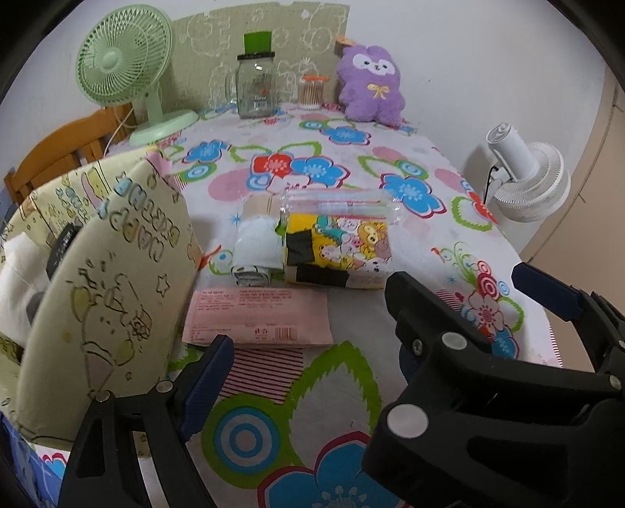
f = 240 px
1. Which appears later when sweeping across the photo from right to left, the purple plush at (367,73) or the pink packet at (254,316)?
the pink packet
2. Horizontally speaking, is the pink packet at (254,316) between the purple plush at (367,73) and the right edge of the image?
no
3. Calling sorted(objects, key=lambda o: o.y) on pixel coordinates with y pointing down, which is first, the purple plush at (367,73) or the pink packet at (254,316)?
the purple plush
